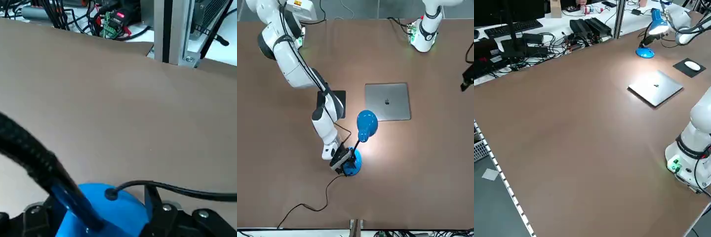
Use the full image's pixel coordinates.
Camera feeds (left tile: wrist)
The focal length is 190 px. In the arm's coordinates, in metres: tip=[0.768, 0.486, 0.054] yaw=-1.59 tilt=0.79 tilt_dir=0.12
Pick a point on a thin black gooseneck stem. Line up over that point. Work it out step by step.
Thin black gooseneck stem: pixel (187, 190)
Going straight down, the gripper lands at: (113, 196)
Offset right in the picture: about 0.070 m
Offset up in the picture: about 0.006 m
Picture right, in the arm's axes = (cos(yaw), sin(yaw)) = (cos(-1.59), sin(-1.59)) = (-0.019, -1.000)
Picture up, in the arm's axes = (-sin(yaw), cos(yaw)) = (1.000, -0.019)
Move = offset right * picture right + offset up * picture up = 0.070 * (-0.019, -1.000) + 0.006 * (1.000, -0.019) = (0.005, -0.070) m
New position = tip + move = (0.768, 0.486) + (0.005, -0.070) = (0.773, 0.416) m
Distance to move = sqrt(0.005^2 + (-0.070)^2) = 0.070 m
Lined up before moving (within 0.02 m)? 0.070 >= 0.02, so no
